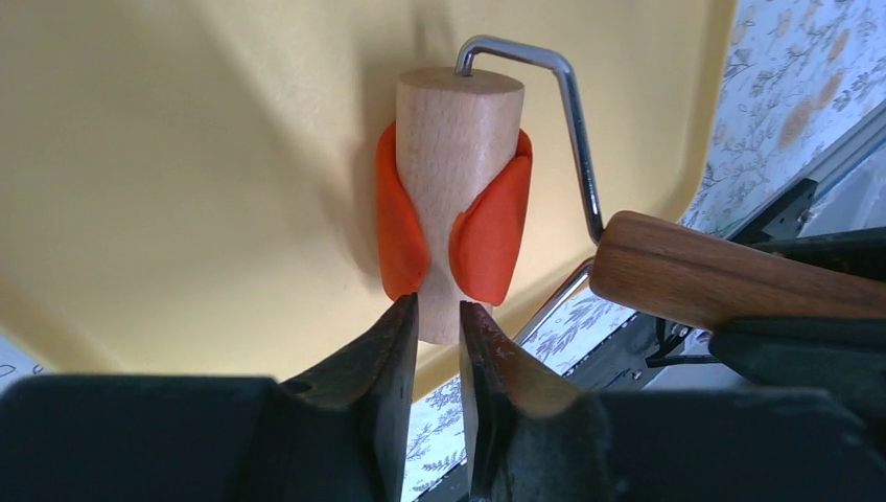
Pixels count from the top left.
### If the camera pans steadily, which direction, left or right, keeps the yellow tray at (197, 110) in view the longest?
left

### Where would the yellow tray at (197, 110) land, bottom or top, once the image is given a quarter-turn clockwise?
top

